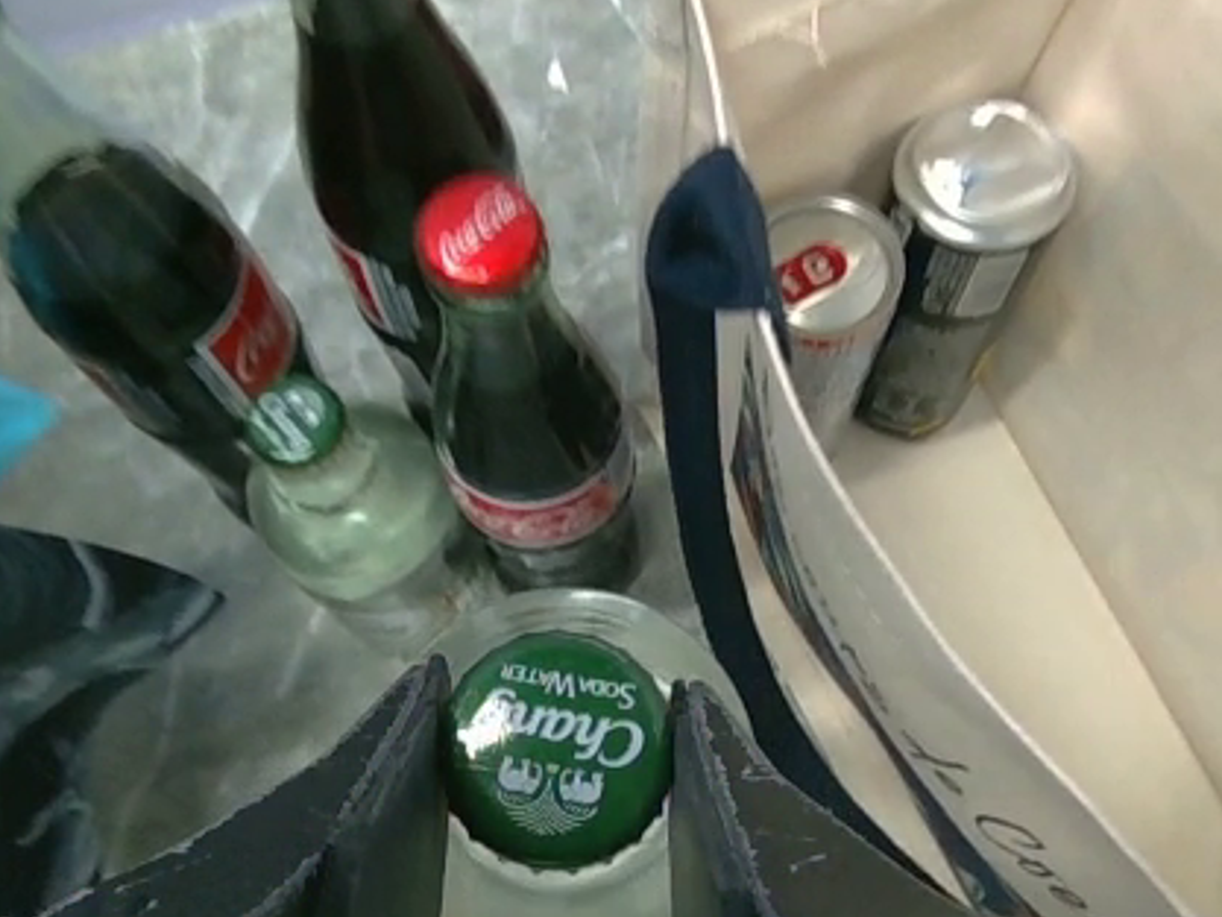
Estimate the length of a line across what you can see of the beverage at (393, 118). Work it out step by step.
Actual span ≈ 5.1 cm
Endpoints: (302, 149), (485, 88)
Span in pixels = √((485 − 302)² + (149 − 88)²) = 193 px
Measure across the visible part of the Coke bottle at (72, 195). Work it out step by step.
Actual span ≈ 4.4 cm
Endpoints: (3, 261), (130, 140)
Span in pixels = √((130 − 3)² + (261 − 140)²) = 175 px
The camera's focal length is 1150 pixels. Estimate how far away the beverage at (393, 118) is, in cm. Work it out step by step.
Distance from the camera = focal length × actual span ÷ span in pixels = 1150 × 5.1 ÷ 193 = 30.4 cm
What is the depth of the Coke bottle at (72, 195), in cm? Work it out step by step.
Distance from the camera = focal length × actual span ÷ span in pixels = 1150 × 4.4 ÷ 175 = 28.9 cm
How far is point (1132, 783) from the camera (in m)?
0.441
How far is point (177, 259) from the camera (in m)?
0.305
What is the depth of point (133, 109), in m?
0.544
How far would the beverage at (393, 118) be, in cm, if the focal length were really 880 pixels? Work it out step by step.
Distance from the camera = focal length × actual span ÷ span in pixels = 880 × 5.1 ÷ 193 = 23.3 cm
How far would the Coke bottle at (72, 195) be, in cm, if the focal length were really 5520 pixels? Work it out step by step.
Distance from the camera = focal length × actual span ÷ span in pixels = 5520 × 4.4 ÷ 175 = 138.8 cm
